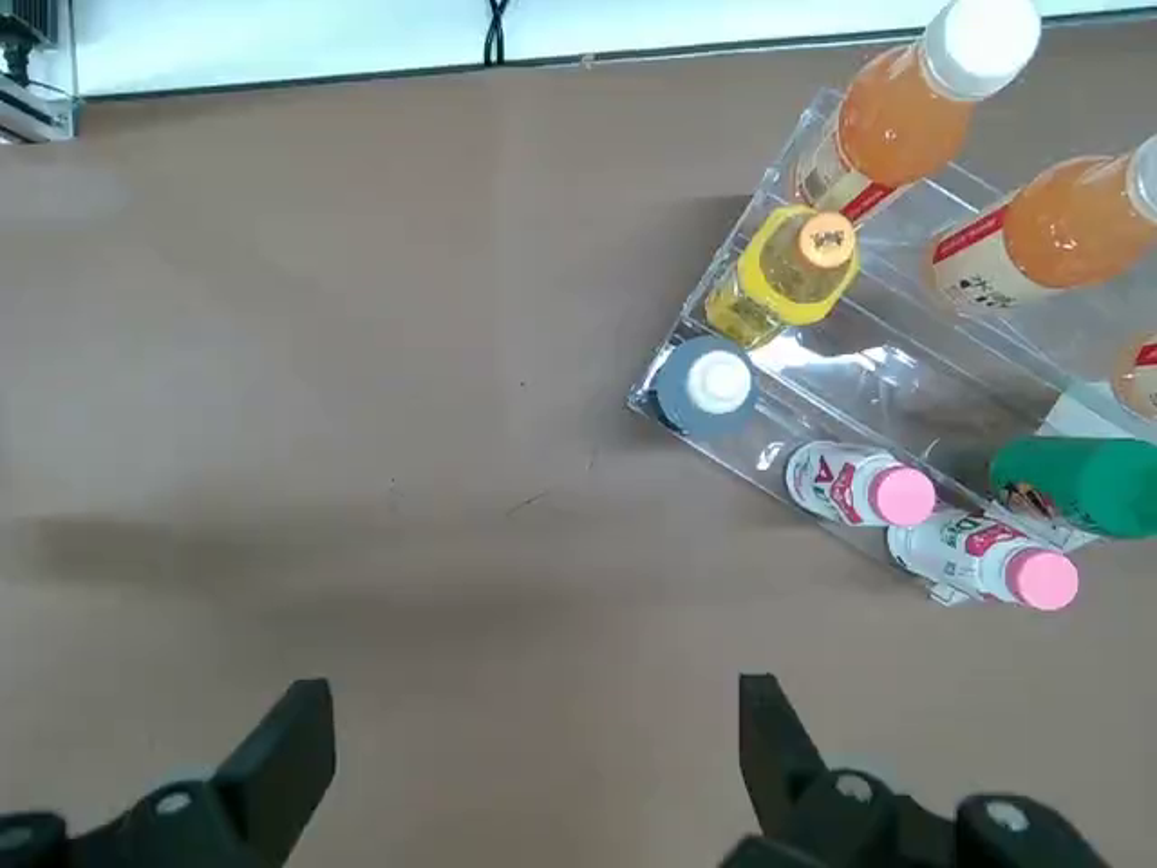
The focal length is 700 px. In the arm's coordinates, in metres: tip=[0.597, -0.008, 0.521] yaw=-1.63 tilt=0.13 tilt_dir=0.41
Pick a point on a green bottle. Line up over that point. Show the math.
Green bottle: at (1094, 483)
Where the gripper would land: (605, 493)
Gap right in the image ≈ 0.316 m
Gap up in the image ≈ 0.022 m
Image right, in the arm's axes = (cos(yaw), sin(yaw)) = (cos(-1.63), sin(-1.63)) = (-0.059, -0.998)
Image up, in the arm's axes = (-sin(yaw), cos(yaw)) = (0.998, -0.059)
Move = gap right * image right + gap up * image up = 0.316 * (-0.059, -0.998) + 0.022 * (0.998, -0.059) = (0.003, -0.317) m
Goal = tip + move = (0.597, -0.008) + (0.003, -0.317) = (0.600, -0.325) m
Distance to move = sqrt(0.003^2 + (-0.317)^2) = 0.317 m
Lined up to begin with (within 0.02 m)? 0.317 >= 0.02, so no
